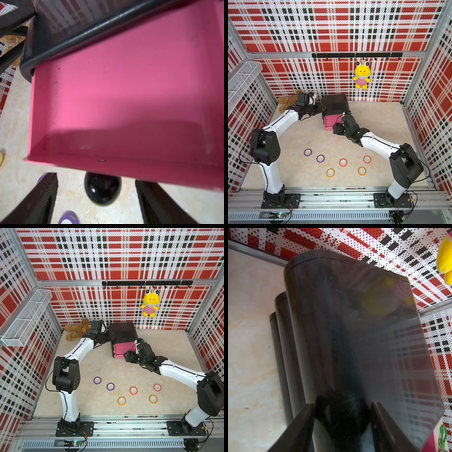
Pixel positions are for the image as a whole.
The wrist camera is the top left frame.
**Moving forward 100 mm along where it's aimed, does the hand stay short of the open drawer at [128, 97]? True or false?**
false

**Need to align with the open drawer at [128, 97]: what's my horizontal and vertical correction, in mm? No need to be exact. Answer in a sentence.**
29 mm right and 48 mm up should do it.

